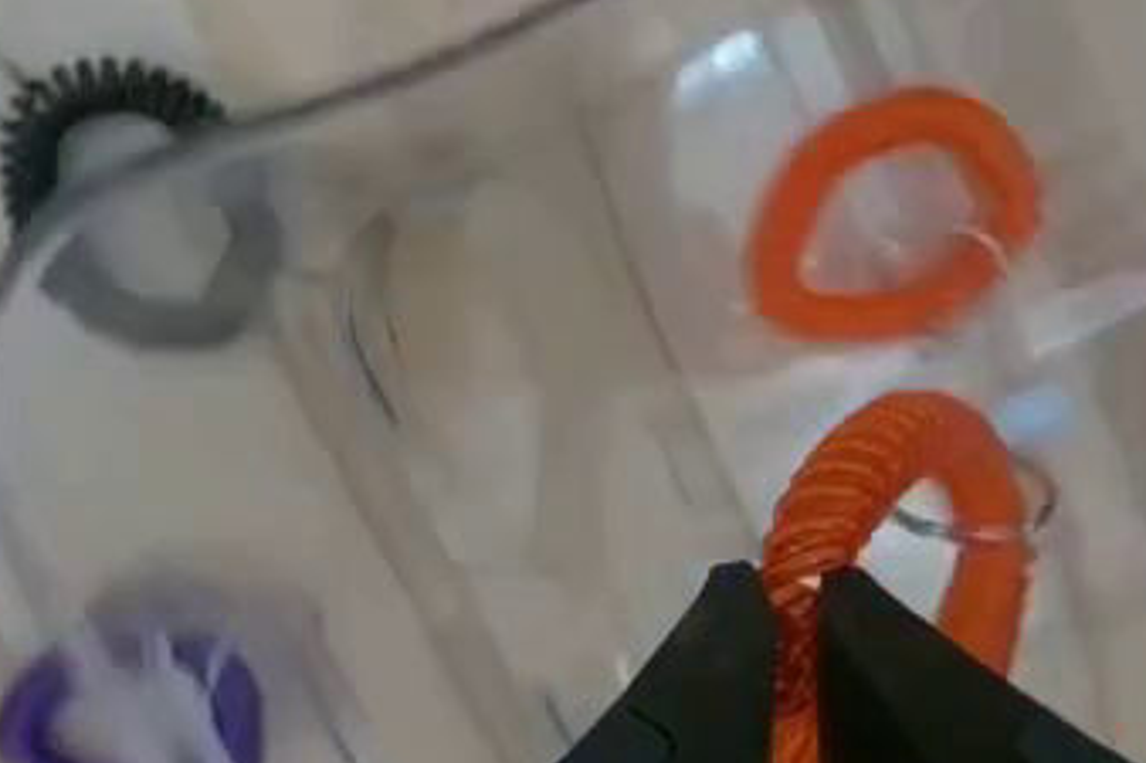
State whether the orange keychain near x=940, y=120 lies to the right or left of the black keychain near x=89, y=89 as seen in the image.
Right
Check this for me: is the orange keychain near x=940, y=120 wider than 0.1 metres?
No
